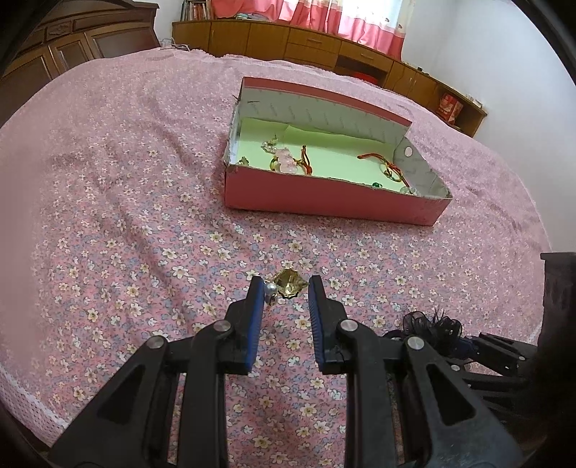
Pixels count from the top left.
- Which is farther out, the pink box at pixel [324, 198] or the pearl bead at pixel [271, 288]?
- The pink box, by depth.
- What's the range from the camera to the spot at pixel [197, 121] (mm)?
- Somewhere near 301 millimetres.
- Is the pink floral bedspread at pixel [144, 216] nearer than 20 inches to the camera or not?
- Yes
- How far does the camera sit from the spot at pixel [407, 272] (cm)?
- The spot at pixel [407, 272] sits about 19.8 centimetres away.
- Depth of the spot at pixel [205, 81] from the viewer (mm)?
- Its depth is about 409 millimetres.
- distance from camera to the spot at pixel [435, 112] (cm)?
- The spot at pixel [435, 112] sits about 166.7 centimetres away.
